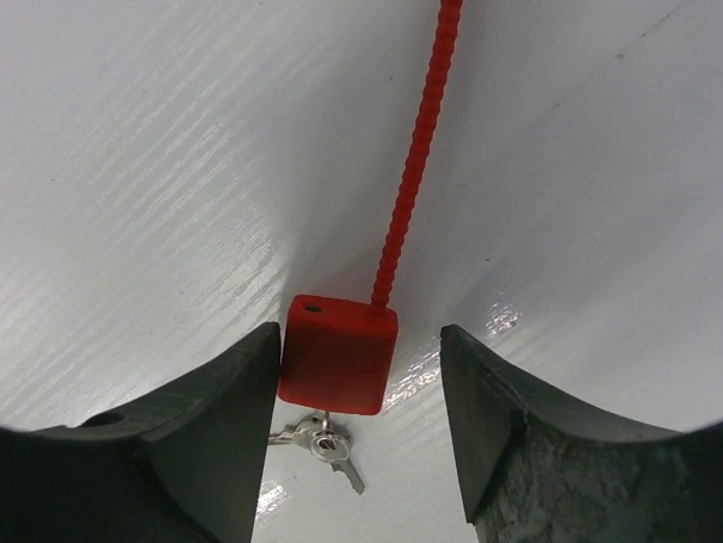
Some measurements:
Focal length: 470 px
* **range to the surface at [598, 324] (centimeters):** 15
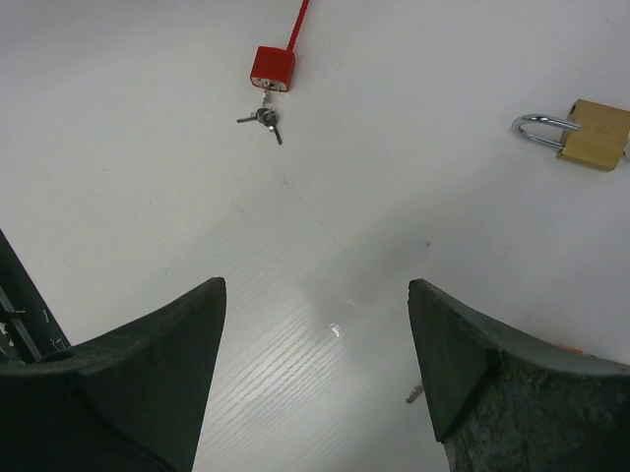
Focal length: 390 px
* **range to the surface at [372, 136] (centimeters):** 33
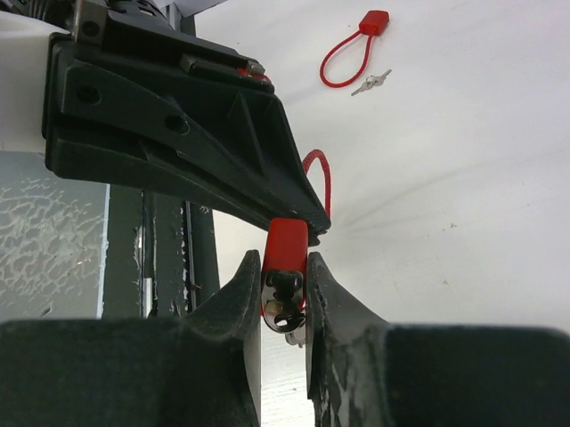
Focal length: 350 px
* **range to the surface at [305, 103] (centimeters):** 49
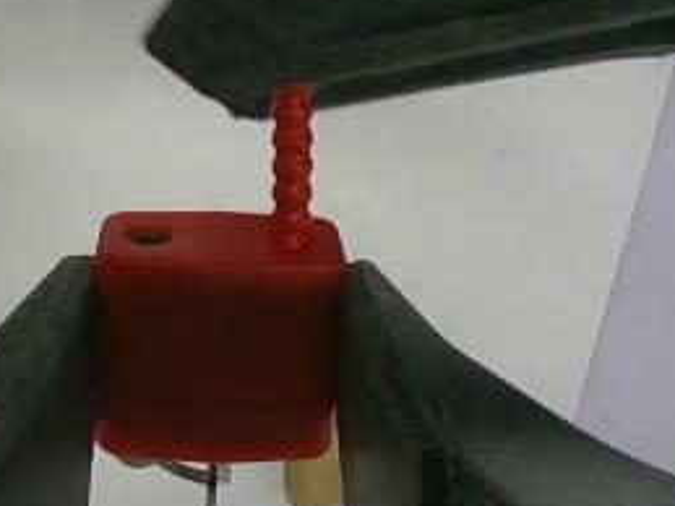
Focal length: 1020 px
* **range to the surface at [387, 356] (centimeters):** 11
